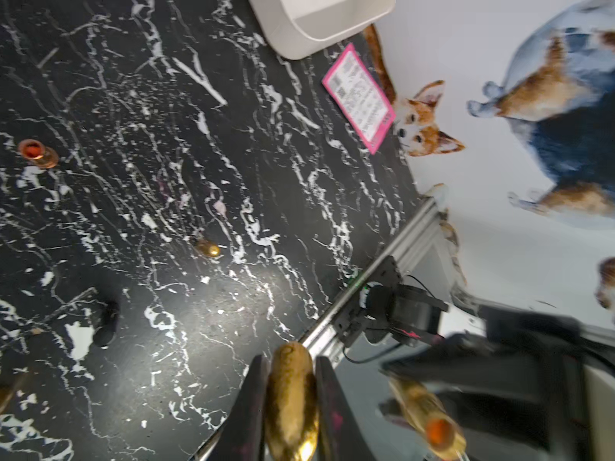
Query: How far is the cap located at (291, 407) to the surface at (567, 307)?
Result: Roughly 75.6cm.
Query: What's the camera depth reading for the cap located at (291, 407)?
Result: Roughly 8.0cm.
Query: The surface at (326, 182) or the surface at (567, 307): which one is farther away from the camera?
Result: The surface at (567, 307).
